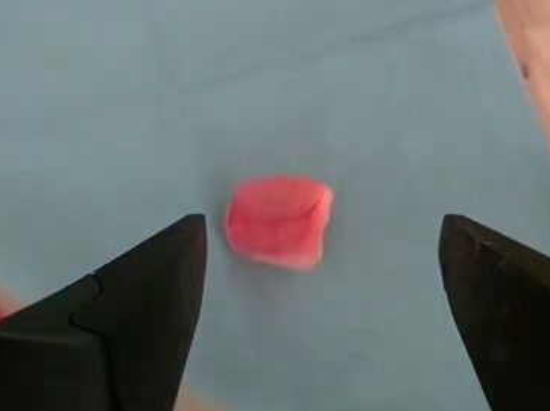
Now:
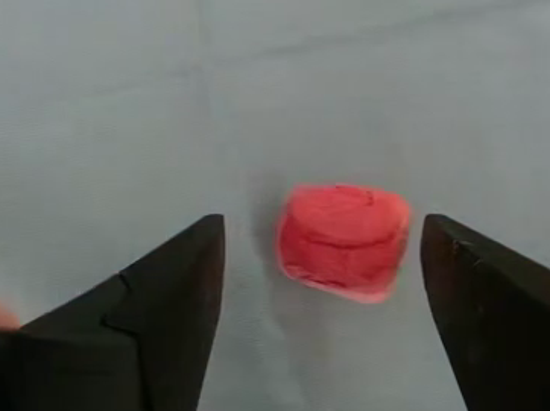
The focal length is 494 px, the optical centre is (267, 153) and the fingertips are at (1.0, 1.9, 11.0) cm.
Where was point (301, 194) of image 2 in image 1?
[244, 186]
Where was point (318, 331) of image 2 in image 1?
[264, 293]
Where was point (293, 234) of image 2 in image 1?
[238, 217]
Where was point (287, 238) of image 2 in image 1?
[234, 221]
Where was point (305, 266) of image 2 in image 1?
[245, 236]
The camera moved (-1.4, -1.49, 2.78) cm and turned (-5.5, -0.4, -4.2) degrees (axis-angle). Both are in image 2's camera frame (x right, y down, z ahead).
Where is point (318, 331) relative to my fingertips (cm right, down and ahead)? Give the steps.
Same point in image 1: (264, 293)
Lens distortion: small
Without the rotation = (264, 293) rotated by (5.5, 0.4, 4.2) degrees = (259, 243)
Shift in y = 243 - 331 = -88 px
Pixels from centre = 243 - 153 = 90 px
Depth = (focal length · move down - pixels from centre · move ahead) / shift = (494 · (-1.49) - 90 · 2.78) / (-88) = (-736.06 - 250.2) / (-88) = -986.26 / (-88) = 11.2 cm
Right of the camera = (x - centre x) · depth / focal length = (318 - 267) · 11.2 / 494 = 1.2 cm
Down from the camera = (y - centre y) · depth / focal length = (331 - 153) · 11.2 / 494 = 4.0 cm
Offset = (right, down, depth) - fingertips = (1.2, 4.0, 11.2) - (1.0, 1.9, 11.0) = (0.2, 2.1, 0.2) cm
Is that point where the fingertips would close? no
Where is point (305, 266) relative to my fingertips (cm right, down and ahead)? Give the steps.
Same point in image 1: (245, 236)
Lens distortion: small
Without the rotation = (245, 236) rotated by (5.5, 0.4, 4.2) degrees = (244, 186)
Shift in y = 186 - 266 = -80 px
Pixels from centre = 186 - 153 = 33 px
Depth = (focal length · move down - pixels from centre · move ahead) / shift = (494 · (-1.49) - 33 · 2.78) / (-80) = (-736.06 - 91.74) / (-80) = -827.8 / (-80) = 10.3 cm
Right of the camera = (x - centre x) · depth / focal length = (305 - 267) · 10.3 / 494 = 0.8 cm
Down from the camera = (y - centre y) · depth / focal length = (266 - 153) · 10.3 / 494 = 2.4 cm
Offset = (right, down, depth) - fingertips = (0.8, 2.4, 10.3) - (1.0, 1.9, 11.0) = (-0.2, 0.5, -0.7) cm
Is that point where the fingertips would close? yes
